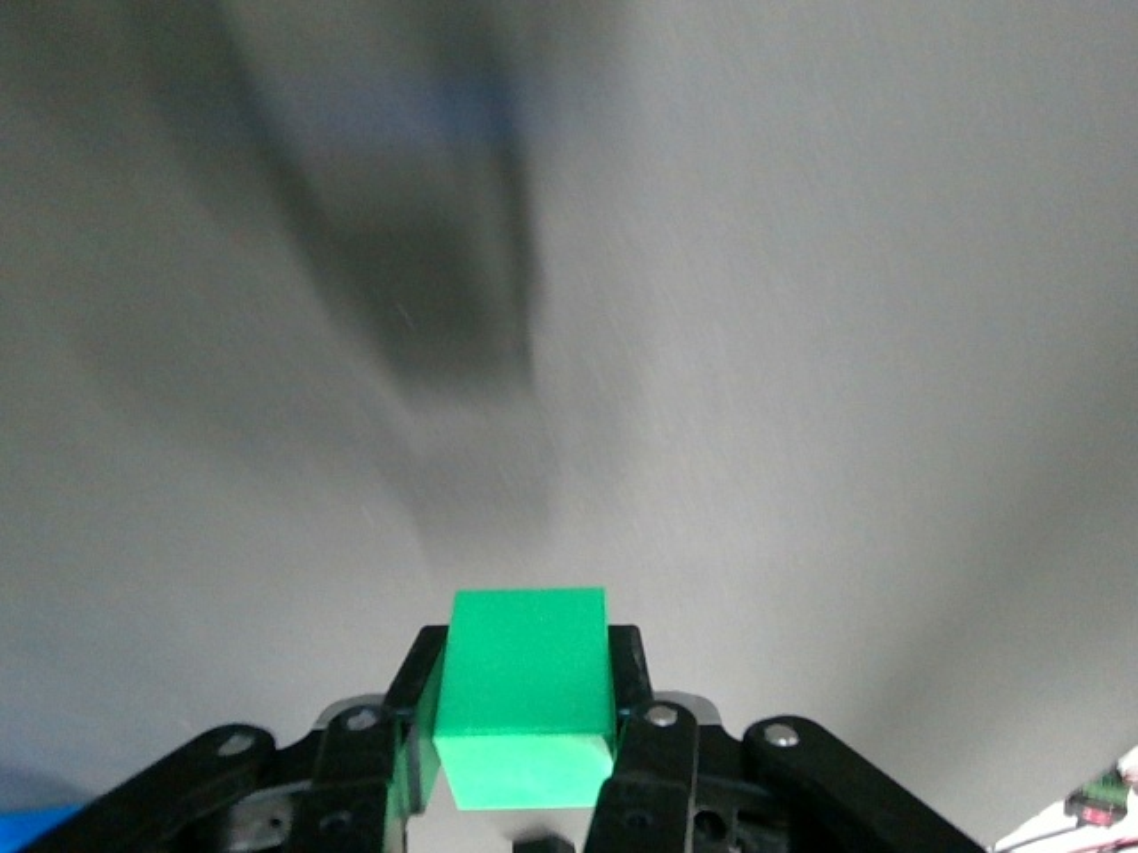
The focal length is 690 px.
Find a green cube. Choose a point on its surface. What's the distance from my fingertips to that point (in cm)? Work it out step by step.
Where the fingertips would meet: at (531, 694), depth ≈ 16.4 cm
Green cube: at (527, 715), depth ≈ 13.1 cm
Forward = object depth − fingertip depth = 13.1 − 16.4 = -3.3 cm
Right of the fingertips ≈ 0.1 cm
Down from the fingertips ≈ -0.9 cm
Straight-line distance = √(forward² + right² + down²) = √((-3.3)² + 0.1² + (-0.9)²) = 3.4 cm
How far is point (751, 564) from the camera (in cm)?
24.7
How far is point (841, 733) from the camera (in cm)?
36.9
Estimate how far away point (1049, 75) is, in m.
0.131
